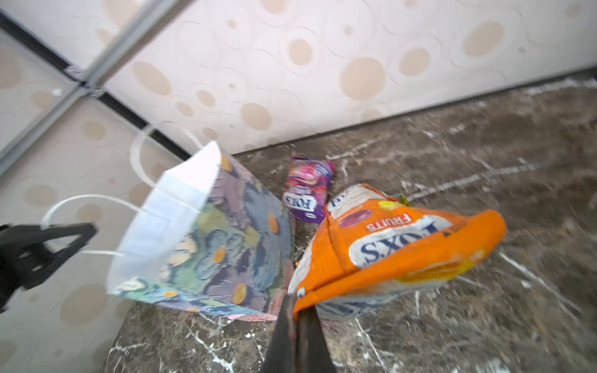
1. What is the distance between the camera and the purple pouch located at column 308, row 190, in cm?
Around 49.3 cm
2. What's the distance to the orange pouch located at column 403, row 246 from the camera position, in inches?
Around 3.4 in
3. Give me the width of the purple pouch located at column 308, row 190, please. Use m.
Around 0.107 m
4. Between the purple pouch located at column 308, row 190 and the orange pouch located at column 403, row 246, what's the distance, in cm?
Around 40.8 cm
